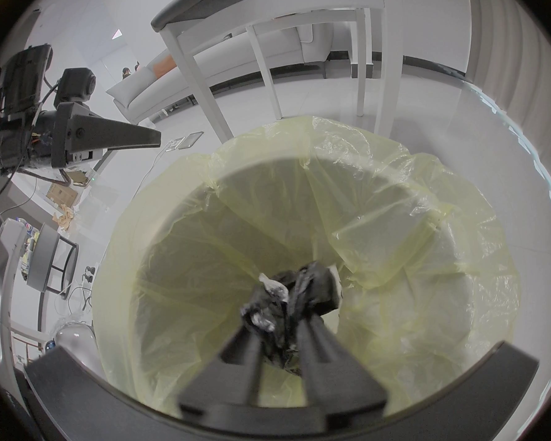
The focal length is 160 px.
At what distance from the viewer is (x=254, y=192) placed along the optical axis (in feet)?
0.446

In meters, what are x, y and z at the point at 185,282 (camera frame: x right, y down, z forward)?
(-0.080, 0.055, 0.126)

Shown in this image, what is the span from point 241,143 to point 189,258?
0.109 metres

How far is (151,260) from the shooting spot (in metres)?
0.103

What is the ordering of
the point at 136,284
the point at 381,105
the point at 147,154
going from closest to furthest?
the point at 136,284, the point at 381,105, the point at 147,154

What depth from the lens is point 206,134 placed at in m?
0.755

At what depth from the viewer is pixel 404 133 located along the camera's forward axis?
41.0 centimetres

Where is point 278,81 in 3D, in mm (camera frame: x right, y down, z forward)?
(14, -1014, 953)

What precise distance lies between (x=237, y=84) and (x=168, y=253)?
5.545 feet

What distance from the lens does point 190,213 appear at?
124mm

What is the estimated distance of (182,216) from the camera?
12.1 cm

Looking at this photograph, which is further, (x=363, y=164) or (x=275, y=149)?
(x=275, y=149)

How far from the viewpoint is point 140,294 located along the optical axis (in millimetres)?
89

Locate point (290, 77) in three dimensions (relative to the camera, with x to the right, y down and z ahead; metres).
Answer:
(0.110, -1.080, 0.962)

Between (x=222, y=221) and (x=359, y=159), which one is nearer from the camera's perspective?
(x=359, y=159)

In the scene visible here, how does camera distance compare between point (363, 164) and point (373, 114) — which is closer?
point (363, 164)

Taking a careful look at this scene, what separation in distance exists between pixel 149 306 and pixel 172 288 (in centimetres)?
2.5

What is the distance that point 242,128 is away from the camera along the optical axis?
0.670 m

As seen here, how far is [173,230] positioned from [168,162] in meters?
0.859

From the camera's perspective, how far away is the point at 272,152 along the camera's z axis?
11.9 centimetres

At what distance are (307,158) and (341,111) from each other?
2.108 feet

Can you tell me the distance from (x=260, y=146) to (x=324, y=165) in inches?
2.12

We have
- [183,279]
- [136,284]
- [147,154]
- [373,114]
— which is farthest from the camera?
[147,154]
